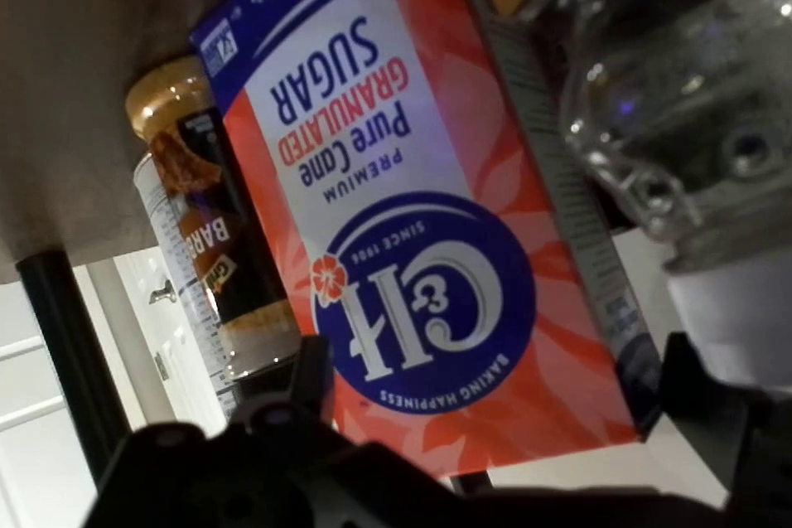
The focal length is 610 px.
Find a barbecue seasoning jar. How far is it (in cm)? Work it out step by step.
Position in the image: (176, 121)
Edge pixels: (156, 69), (270, 364)
Size in the image = √((270 - 156)² + (364 - 69)²) = 316 px
Actual size ≈ 11.3 cm
Distance from the camera = focal length × actual size / size in the image = 610 × 11.3 / 316 = 21.8 cm
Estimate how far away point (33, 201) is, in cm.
29.0
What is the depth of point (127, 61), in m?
0.209
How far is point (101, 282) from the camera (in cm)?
217.3
